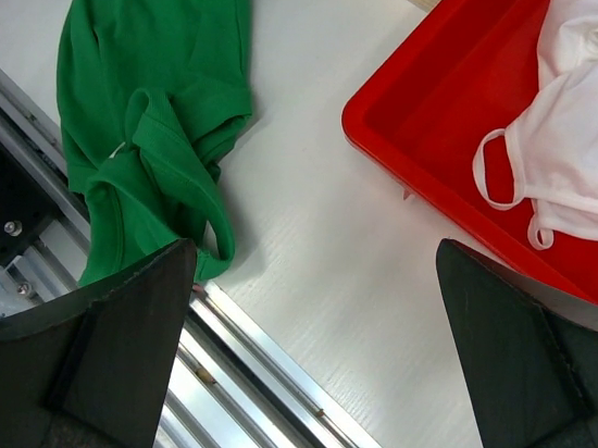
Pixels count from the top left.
Is the gap between the fingertips and the green garment at (154, 92) smaller than 18 inches? Return a boolean.
true
how far is the white garment at (584, 147) in front of gripper along the direction its pointing
In inches, please. Just the number.
4.8
Which direction and how far sideways to align the fingertips with the white garment at (584, 147) (inches)? Just the number. Count right as positive.
7.0
